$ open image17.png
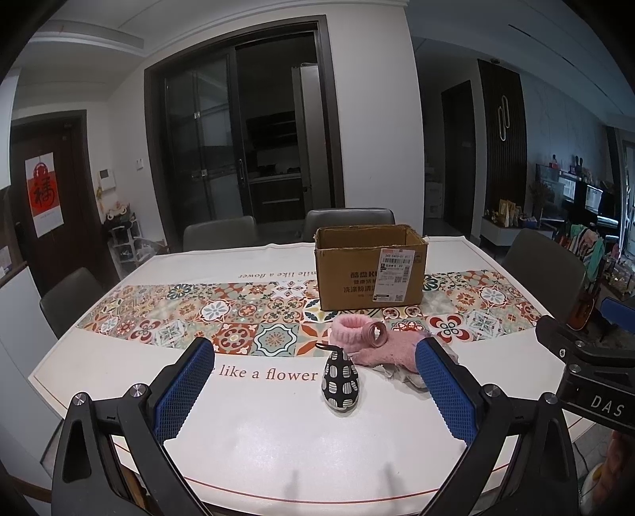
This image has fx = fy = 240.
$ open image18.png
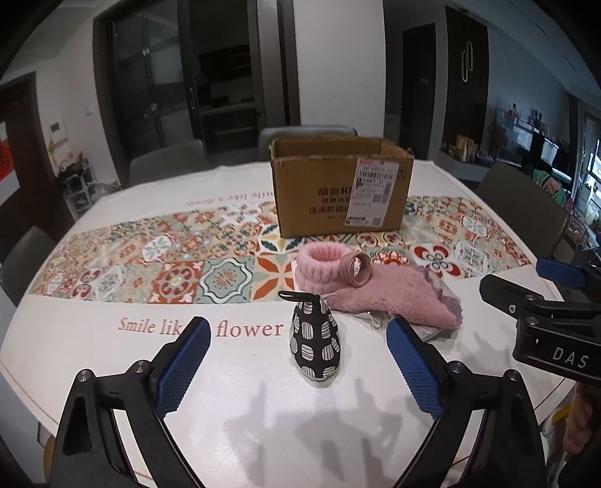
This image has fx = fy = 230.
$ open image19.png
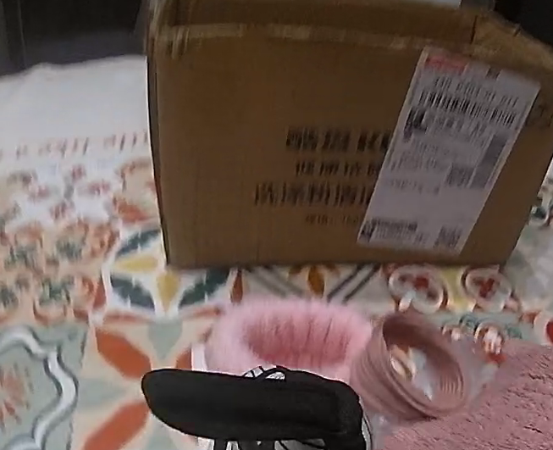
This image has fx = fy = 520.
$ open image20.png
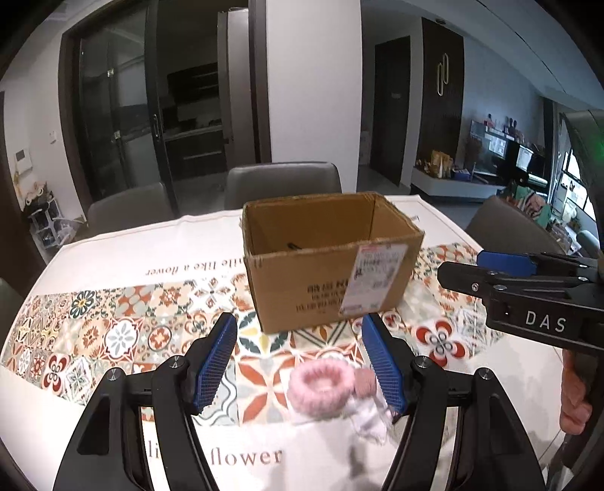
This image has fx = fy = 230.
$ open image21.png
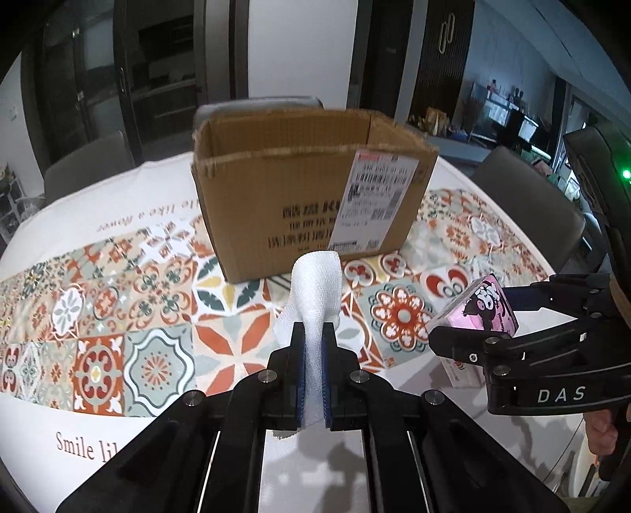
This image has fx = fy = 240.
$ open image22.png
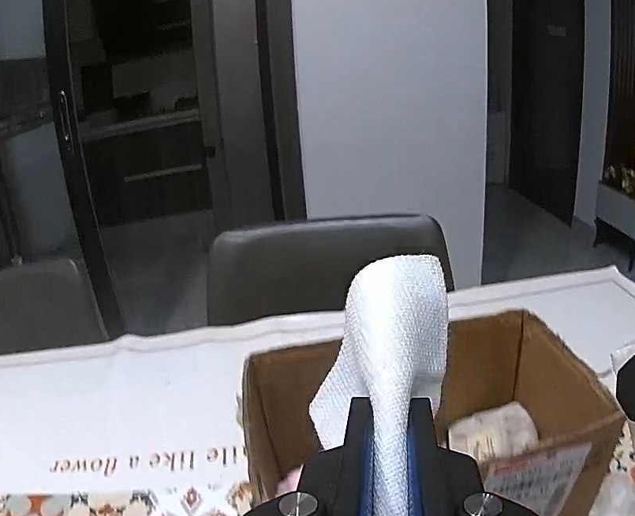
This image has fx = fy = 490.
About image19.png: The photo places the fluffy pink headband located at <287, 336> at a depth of 22.4cm.
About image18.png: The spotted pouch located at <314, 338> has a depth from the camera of 21.1cm.
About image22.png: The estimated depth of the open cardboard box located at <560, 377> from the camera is 32.3cm.
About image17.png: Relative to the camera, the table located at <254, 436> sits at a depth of 28.4cm.
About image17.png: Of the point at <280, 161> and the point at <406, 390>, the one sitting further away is the point at <280, 161>.
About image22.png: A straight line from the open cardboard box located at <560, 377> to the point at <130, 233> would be 333.0cm long.
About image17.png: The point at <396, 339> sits 38.4cm from the camera.
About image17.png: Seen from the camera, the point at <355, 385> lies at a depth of 33.4cm.
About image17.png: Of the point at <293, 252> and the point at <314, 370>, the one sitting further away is the point at <293, 252>.
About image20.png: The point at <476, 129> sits 198.2cm from the camera.
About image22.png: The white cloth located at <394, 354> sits 11.5cm from the camera.
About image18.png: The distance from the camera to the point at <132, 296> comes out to 32.8cm.
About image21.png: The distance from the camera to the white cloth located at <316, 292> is 12.1cm.
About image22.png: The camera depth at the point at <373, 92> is 137.0cm.
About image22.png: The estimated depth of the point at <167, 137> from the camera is 318.5cm.
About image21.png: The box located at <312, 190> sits 20.0cm from the camera.
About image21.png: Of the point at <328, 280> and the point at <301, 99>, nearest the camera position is the point at <328, 280>.
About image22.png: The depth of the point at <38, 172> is 147.3cm.
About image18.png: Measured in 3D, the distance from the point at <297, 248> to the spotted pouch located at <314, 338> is 20.9cm.
